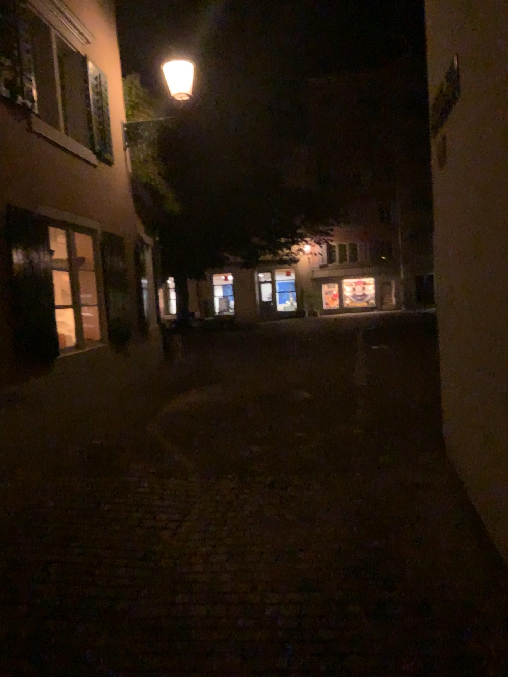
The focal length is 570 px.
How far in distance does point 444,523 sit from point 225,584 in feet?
4.26

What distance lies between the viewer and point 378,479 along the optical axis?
4.05 m

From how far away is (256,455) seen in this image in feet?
16.0

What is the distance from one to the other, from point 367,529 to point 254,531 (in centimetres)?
67

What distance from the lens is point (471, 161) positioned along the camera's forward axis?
2.70 m

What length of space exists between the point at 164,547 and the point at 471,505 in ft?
5.82

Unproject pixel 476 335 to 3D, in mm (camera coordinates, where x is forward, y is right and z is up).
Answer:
(2996, 1180, -25)

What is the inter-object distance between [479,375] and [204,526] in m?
1.89

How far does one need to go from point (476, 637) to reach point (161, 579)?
1546 millimetres

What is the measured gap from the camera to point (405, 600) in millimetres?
2559

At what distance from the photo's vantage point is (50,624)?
8.65 ft

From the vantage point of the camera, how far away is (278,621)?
2508 millimetres

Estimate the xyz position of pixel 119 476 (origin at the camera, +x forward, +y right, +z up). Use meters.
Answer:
(4.50, -1.06, -1.15)

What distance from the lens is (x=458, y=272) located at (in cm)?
309

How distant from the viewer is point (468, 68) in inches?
100

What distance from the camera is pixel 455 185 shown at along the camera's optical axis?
292 centimetres

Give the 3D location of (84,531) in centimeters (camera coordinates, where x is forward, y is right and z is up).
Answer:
(359, -106, -127)
